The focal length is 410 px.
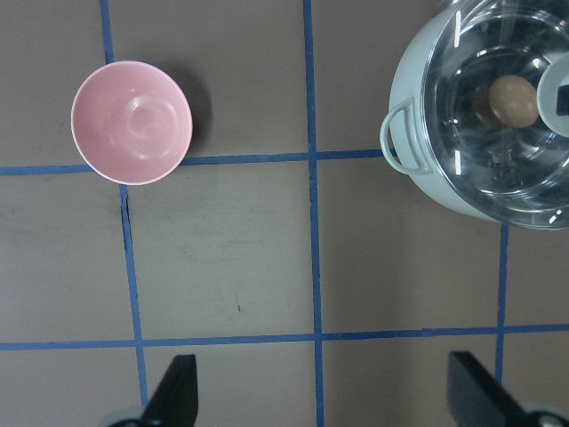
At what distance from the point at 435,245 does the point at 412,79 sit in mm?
225

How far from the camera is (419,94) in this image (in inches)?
14.62

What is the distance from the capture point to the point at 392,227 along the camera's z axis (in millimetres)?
522

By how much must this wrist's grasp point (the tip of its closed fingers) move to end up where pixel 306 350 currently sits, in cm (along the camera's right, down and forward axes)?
(1.2, 12.4, 38.7)

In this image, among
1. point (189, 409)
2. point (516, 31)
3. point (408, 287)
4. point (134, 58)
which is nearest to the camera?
point (189, 409)

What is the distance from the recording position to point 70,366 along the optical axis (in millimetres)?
558

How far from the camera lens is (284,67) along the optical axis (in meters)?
0.496

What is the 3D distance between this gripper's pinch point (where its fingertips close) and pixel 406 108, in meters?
0.299

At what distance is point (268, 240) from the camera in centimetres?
52.7

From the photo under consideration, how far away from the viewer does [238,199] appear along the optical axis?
520mm

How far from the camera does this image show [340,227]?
1.716 ft

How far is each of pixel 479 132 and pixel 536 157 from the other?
2.75 inches

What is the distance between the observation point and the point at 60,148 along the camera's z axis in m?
0.515

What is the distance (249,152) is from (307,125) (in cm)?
7.9

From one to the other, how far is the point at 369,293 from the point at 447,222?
133mm

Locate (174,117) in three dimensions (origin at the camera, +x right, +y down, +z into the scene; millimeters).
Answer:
(-137, -114, 496)

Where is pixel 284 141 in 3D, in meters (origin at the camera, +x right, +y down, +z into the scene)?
(-0.005, -0.088, 0.509)

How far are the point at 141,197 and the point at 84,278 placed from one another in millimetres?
134

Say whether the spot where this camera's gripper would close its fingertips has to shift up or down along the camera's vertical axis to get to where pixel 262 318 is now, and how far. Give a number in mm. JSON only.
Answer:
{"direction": "down", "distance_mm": 80}

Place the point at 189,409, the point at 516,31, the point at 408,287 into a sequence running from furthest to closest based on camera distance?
the point at 408,287
the point at 516,31
the point at 189,409

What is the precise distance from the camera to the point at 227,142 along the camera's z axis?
510 mm

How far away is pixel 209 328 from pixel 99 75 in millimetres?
336

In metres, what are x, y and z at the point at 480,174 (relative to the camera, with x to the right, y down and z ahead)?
(0.216, -0.043, 0.462)

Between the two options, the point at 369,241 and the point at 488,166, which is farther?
the point at 369,241

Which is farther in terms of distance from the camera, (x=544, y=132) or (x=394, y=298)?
(x=394, y=298)

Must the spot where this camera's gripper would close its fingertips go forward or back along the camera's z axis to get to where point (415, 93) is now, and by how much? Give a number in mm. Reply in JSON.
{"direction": "forward", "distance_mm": 217}

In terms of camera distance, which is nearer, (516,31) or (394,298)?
(516,31)
